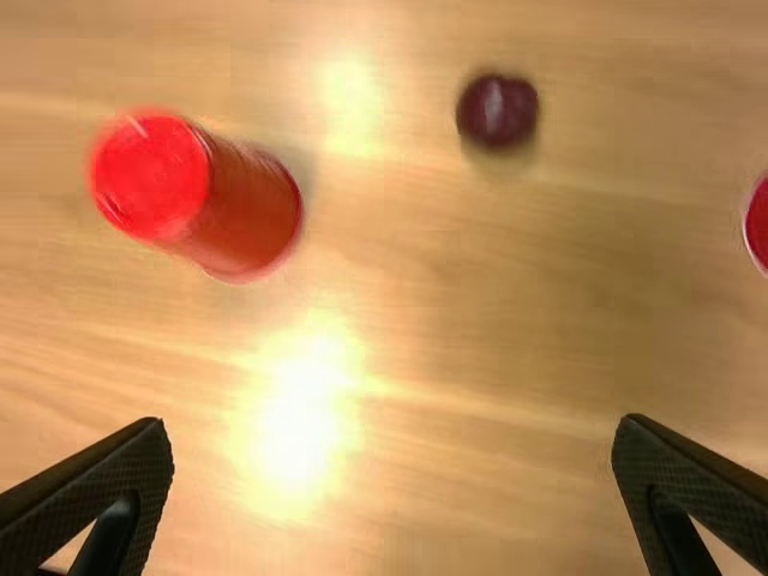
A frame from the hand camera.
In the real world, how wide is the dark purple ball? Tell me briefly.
My estimate is 5 cm.
